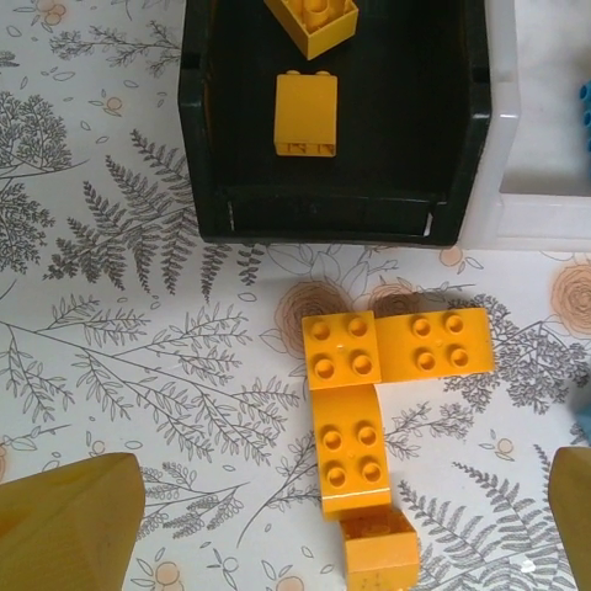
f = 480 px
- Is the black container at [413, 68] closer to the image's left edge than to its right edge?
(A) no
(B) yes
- A
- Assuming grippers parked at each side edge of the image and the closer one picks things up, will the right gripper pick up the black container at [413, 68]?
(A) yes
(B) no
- A
